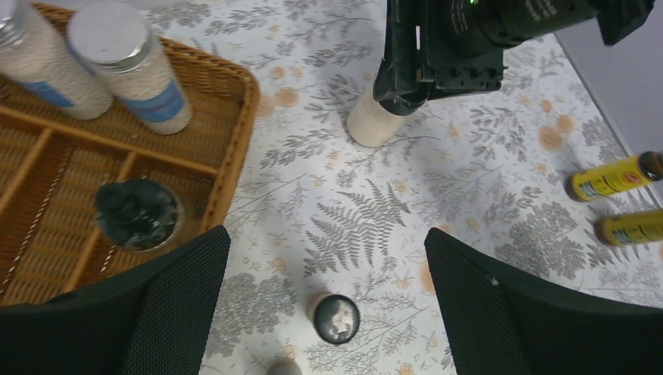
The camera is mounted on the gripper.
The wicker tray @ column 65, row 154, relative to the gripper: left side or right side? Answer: I'd say left.
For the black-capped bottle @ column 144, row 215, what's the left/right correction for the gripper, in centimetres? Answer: Close to 14.6 cm left.
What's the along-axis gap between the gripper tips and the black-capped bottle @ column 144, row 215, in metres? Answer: 0.072 m in the pointing direction.
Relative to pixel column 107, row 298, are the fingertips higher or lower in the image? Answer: The fingertips are higher in the image.
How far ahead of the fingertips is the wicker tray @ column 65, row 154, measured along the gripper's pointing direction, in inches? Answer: 7.2 in along the approach axis.
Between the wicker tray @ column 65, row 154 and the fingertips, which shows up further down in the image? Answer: In the image, the fingertips appear further down.
